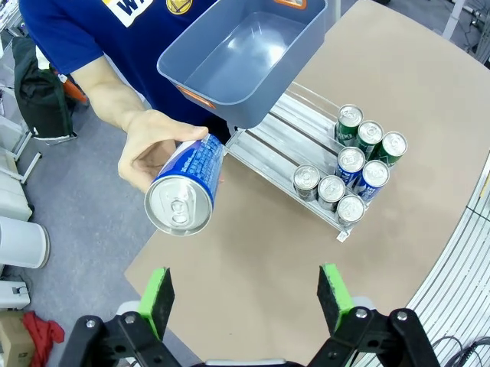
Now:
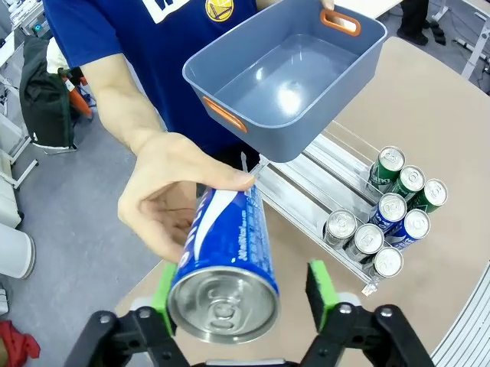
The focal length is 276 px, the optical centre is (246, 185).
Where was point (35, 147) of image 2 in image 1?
[37, 141]
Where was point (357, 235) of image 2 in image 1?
[320, 186]
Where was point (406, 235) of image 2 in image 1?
[366, 184]
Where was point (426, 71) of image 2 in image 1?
[395, 29]
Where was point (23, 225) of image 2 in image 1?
[35, 216]
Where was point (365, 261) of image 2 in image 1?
[334, 209]
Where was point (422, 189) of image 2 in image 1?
[380, 142]
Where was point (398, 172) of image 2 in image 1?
[356, 127]
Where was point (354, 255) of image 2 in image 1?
[324, 205]
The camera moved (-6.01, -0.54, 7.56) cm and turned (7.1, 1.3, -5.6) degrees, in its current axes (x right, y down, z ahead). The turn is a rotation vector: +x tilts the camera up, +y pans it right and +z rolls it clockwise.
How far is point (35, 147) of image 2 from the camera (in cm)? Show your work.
Same point in image 1: (37, 141)
Lens distortion: too large to triangulate
Depth by eye: about 216.7 cm
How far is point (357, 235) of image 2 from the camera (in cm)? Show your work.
Same point in image 1: (320, 186)
Lens distortion: too large to triangulate
Depth by eye: about 42.9 cm
